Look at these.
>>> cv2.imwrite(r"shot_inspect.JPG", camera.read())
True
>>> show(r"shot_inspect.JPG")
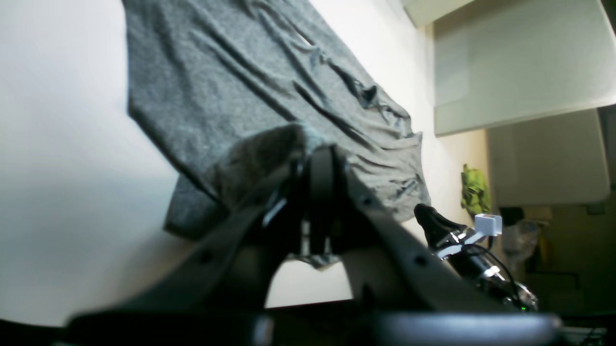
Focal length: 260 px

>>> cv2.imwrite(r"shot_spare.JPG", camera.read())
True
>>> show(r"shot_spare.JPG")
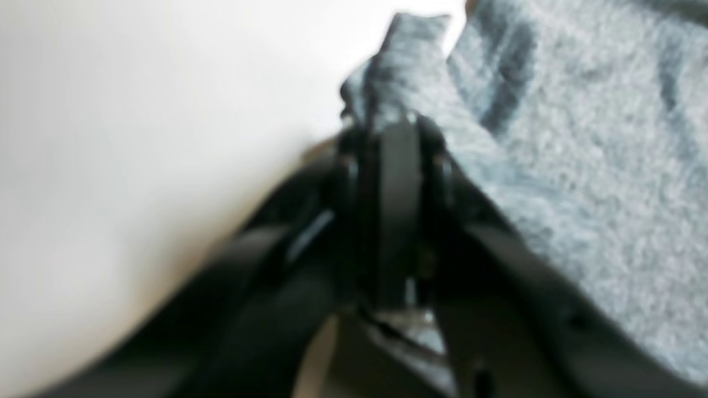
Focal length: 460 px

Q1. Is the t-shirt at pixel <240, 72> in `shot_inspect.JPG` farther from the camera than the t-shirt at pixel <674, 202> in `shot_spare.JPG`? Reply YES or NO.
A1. YES

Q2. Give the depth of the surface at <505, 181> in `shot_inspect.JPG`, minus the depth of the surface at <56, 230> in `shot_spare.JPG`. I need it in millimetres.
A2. 1462 millimeters

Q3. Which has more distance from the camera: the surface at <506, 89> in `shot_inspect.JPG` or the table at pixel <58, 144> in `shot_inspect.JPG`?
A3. the surface at <506, 89> in `shot_inspect.JPG`

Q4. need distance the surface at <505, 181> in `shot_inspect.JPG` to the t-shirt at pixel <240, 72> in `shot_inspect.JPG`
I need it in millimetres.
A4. 1853 millimeters

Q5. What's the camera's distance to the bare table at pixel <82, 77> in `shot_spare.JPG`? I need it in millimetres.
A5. 183 millimeters

